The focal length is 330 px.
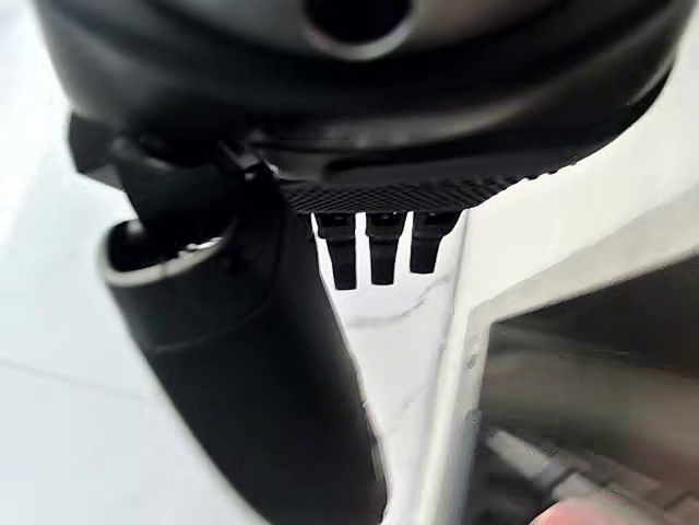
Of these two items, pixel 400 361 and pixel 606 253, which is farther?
pixel 400 361

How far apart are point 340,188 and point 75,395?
0.570 m

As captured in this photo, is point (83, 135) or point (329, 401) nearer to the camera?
point (83, 135)

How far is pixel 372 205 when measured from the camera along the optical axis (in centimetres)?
7.7

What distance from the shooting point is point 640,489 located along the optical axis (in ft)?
0.474

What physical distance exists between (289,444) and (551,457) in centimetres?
20.6

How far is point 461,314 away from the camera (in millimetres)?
493

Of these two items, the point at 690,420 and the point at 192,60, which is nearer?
the point at 192,60

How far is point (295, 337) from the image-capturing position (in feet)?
0.198

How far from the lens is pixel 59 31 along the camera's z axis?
0.037 m

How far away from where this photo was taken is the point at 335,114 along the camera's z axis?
47 millimetres

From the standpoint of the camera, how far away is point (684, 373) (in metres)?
0.148

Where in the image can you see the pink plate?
(568, 514)

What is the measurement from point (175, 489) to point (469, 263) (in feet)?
1.718

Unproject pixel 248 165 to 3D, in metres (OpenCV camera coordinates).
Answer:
(-0.016, -0.018, 0.054)

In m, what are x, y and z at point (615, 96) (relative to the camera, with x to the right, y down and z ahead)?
(0.042, -0.028, 0.051)

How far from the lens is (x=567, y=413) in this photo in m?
0.202
